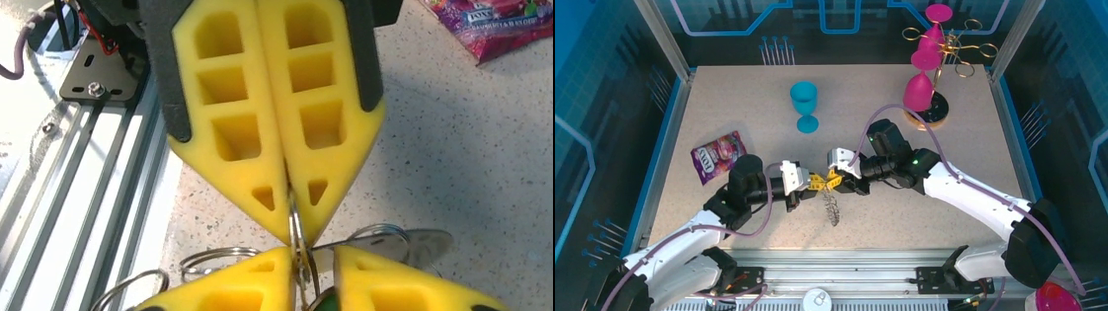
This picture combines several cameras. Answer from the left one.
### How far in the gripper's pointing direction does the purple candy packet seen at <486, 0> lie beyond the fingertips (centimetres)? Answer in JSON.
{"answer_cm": 36}

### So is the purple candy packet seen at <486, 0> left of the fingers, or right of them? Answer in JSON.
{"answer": "right"}

